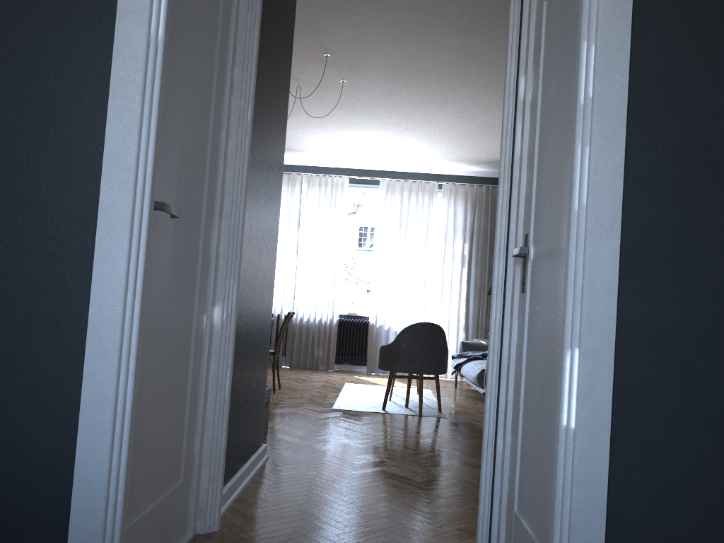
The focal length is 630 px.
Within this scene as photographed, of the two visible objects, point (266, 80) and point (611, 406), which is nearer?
point (611, 406)

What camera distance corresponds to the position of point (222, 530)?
2.36m

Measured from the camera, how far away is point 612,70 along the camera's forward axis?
140 cm

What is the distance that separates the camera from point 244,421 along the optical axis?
118 inches

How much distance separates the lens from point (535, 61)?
7.41 feet

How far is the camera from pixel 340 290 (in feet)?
29.4

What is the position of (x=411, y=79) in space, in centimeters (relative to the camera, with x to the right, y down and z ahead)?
(45, -184, 571)

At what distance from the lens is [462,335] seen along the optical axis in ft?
28.9

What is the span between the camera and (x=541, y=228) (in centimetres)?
204

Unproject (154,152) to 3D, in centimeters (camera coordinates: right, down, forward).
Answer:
(-48, -30, 146)

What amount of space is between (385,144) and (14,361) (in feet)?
22.6

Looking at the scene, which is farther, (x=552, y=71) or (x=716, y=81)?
(x=552, y=71)

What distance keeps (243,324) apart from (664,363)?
1.88 m

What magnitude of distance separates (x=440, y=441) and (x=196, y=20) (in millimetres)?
3237

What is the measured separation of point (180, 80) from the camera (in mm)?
1887

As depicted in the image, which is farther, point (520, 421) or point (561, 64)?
point (520, 421)

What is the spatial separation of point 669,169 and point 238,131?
1.55 metres

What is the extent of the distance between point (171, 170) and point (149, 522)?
105 cm

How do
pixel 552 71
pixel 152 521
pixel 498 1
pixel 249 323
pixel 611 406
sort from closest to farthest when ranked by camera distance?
pixel 611 406 → pixel 152 521 → pixel 552 71 → pixel 249 323 → pixel 498 1

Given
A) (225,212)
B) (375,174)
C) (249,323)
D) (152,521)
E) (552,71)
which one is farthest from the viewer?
(375,174)

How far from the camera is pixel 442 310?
883 centimetres

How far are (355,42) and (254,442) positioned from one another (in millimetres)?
3279

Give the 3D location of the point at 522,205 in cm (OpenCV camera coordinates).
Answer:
(58, -28, 228)
